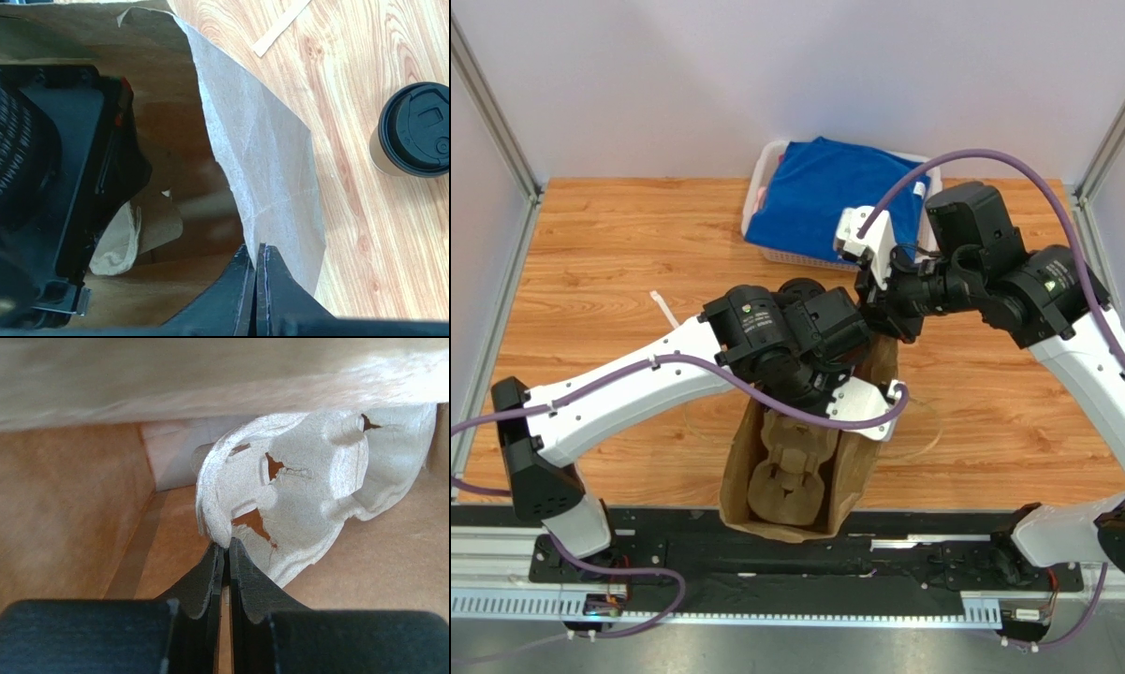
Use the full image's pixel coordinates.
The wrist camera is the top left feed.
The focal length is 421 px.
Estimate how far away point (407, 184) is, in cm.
47.6
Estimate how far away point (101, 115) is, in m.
0.151
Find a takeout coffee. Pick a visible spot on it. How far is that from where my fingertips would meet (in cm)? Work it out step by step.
Where the fingertips would meet: pixel (254, 254), depth ≈ 14.9 cm
Takeout coffee: pixel (424, 130), depth ≈ 37.5 cm
Forward = object depth − fingertip depth = 37.5 − 14.9 = 22.6 cm
Right of the fingertips ≈ 15.2 cm
Down from the fingertips ≈ -8.5 cm
Total distance = √(forward² + right² + down²) = √(22.6² + 15.2² + (-8.5)²) = 28.5 cm
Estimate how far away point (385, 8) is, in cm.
49.2
